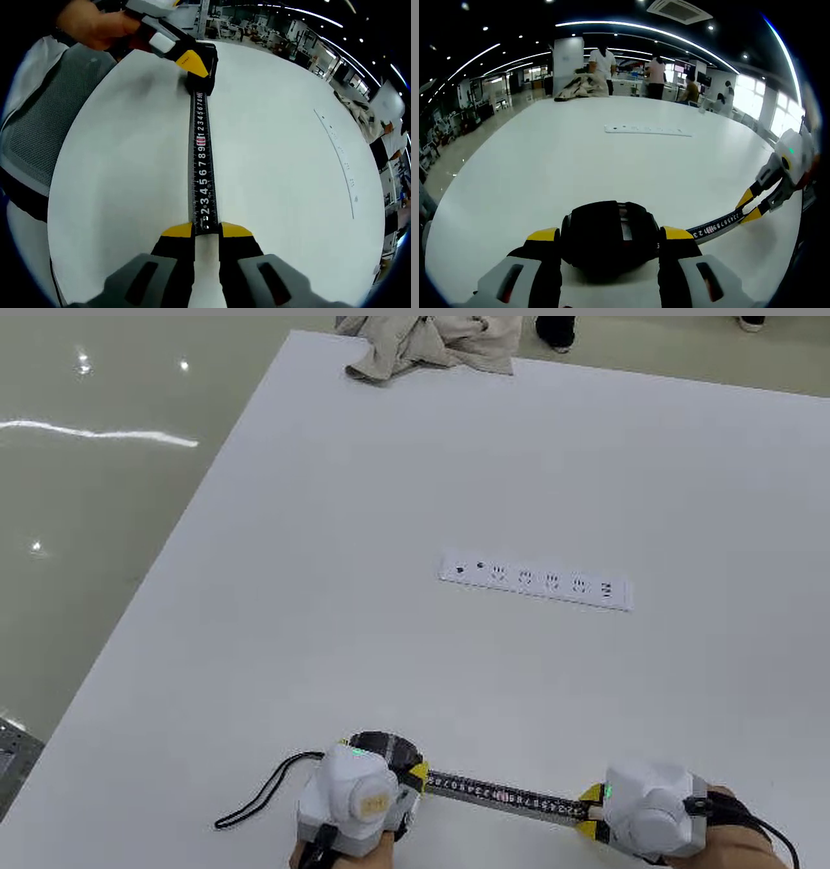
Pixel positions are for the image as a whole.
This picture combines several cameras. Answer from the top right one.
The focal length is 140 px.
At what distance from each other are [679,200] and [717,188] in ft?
0.368

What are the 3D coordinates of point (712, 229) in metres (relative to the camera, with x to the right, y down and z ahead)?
(0.140, 0.099, 0.147)

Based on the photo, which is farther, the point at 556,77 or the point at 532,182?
the point at 556,77

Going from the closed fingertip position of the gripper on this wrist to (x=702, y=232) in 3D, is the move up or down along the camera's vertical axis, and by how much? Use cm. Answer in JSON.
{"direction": "down", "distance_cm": 3.9}

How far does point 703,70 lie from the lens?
4507 millimetres

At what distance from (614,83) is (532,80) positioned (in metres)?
4.199

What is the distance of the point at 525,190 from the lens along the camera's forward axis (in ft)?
0.636

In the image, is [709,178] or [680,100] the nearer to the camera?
[709,178]

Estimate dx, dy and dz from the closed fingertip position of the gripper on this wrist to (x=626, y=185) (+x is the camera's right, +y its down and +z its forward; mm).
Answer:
(13, -19, 110)

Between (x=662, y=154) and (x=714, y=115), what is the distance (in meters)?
0.999

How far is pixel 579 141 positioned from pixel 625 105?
0.409 metres

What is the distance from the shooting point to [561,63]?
12.980 ft

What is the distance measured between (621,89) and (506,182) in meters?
3.033

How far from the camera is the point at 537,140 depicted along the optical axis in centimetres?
32.5

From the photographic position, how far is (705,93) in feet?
10.691

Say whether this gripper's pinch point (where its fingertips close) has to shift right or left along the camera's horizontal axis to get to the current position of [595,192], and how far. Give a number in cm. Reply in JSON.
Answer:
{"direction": "left", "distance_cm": 3.7}

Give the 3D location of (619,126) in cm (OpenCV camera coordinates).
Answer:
(0.9, -11.1, 41.5)

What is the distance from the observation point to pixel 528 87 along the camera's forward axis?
424.6 cm

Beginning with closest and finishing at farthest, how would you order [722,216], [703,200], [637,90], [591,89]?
[722,216], [703,200], [591,89], [637,90]

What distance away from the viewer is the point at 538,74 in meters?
4.177

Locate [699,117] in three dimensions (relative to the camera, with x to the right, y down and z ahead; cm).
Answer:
(50.2, -27.6, 69.0)

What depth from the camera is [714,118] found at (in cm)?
78.1

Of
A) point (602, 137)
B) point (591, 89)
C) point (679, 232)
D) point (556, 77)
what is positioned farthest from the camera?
point (556, 77)

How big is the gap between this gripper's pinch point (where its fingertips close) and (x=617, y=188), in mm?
103

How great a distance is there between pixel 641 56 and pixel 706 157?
674.1cm

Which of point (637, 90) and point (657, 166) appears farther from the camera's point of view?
point (637, 90)

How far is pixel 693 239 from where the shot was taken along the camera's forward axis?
74mm
